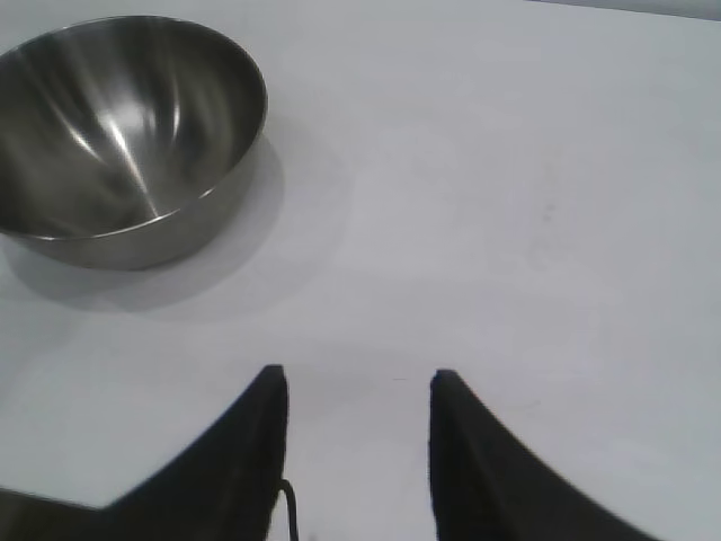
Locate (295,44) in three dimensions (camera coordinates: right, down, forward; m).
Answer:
(-0.050, -0.157, 0.426)

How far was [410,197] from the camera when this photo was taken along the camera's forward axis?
1.119 feet

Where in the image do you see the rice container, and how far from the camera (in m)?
[118, 135], 0.348 m

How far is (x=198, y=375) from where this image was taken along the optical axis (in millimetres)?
276

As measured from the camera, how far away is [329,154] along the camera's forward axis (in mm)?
361

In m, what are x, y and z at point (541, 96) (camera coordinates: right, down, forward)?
(0.120, -0.110, 0.394)

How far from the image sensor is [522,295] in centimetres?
30.3

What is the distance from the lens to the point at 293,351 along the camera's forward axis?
0.28m

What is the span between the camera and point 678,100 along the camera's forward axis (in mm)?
392

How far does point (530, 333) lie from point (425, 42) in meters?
0.24

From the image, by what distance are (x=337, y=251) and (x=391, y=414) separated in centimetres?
9.6

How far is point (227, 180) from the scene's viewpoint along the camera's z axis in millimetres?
266

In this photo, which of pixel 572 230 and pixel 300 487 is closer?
pixel 300 487

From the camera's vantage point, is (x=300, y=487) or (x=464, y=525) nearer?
(x=464, y=525)

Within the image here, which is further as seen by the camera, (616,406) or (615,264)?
(615,264)

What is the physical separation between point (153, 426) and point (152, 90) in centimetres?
19.7

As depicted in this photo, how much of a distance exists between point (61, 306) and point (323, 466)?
0.16 m

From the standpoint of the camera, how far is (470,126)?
376 mm
